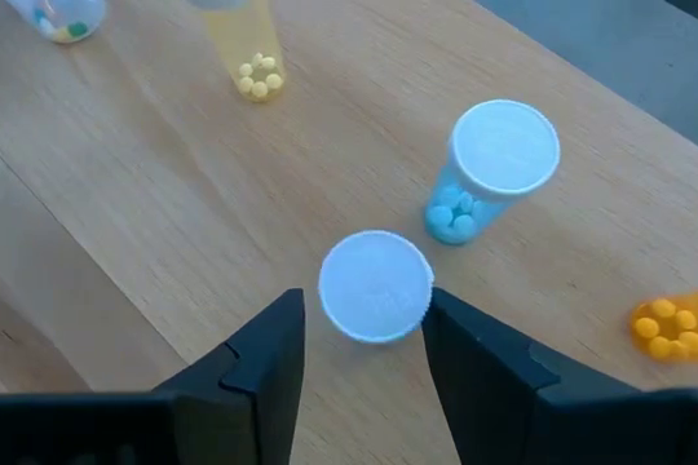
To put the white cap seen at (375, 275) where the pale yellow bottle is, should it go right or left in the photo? left
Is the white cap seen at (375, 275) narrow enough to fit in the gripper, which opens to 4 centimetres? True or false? true
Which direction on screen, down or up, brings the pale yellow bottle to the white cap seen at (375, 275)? down
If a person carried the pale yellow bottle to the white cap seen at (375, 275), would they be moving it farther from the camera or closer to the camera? closer
